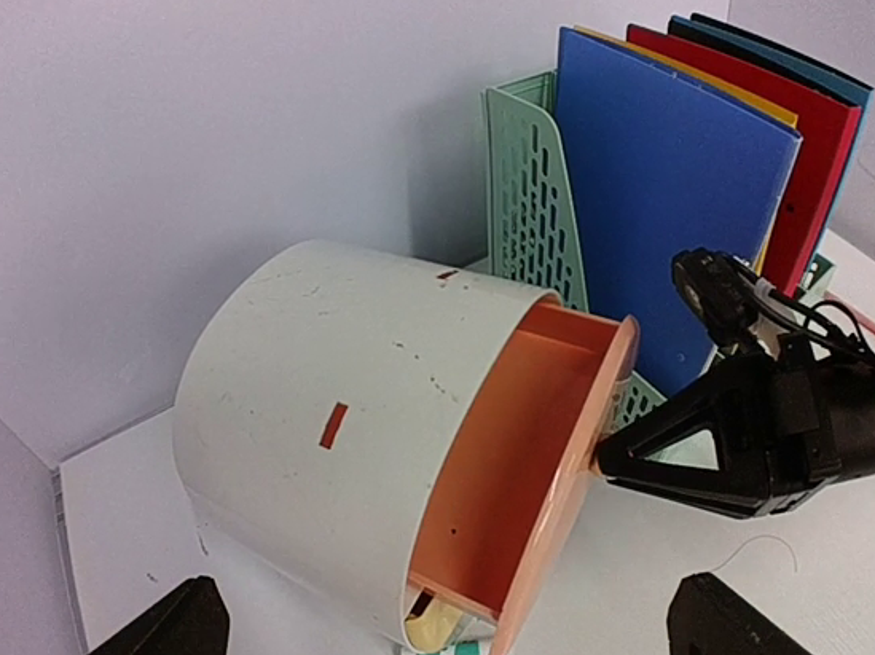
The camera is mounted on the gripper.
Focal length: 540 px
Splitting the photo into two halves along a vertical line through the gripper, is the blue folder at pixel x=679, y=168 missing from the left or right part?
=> left
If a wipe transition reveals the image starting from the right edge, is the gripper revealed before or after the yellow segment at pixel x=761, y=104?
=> after
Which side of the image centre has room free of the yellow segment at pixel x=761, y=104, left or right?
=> left
